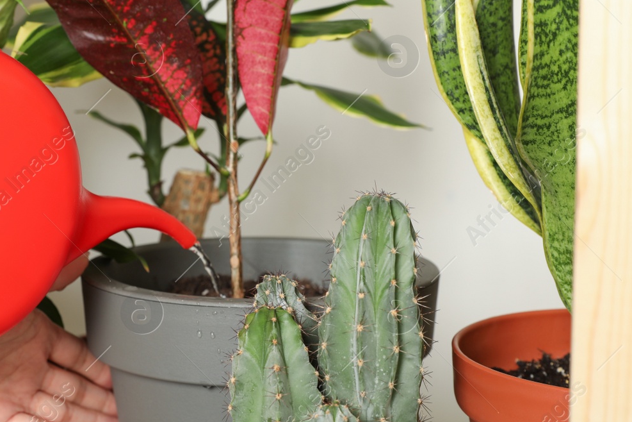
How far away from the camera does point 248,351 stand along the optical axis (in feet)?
1.61

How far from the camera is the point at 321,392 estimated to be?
0.52 metres

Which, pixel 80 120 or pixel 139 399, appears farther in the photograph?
pixel 80 120

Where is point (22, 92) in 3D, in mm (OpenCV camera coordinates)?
(-186, -75, 481)

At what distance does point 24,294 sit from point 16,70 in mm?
144

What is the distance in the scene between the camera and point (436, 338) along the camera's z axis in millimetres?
1063

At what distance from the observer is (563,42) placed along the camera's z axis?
0.47 metres

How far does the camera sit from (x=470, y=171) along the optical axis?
1028 mm

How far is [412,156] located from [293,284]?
0.53 meters

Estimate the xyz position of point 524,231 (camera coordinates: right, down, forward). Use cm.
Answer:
(27, 3, 102)

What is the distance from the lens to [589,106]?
0.36 meters

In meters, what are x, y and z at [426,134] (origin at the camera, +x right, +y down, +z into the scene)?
(0.14, -0.10, 1.03)

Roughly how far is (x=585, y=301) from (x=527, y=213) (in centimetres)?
23

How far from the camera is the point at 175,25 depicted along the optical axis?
63 cm

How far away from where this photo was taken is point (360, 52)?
0.90m

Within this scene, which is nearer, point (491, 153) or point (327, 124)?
point (491, 153)

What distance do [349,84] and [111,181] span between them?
1.18 ft

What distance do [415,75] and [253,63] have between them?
0.43 meters

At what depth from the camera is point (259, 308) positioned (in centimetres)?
50

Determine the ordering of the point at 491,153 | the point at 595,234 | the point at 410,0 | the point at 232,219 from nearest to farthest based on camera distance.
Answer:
the point at 595,234 → the point at 491,153 → the point at 232,219 → the point at 410,0

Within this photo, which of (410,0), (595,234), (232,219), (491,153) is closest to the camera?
(595,234)

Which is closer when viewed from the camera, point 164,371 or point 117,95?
point 164,371

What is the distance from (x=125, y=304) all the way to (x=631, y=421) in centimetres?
38
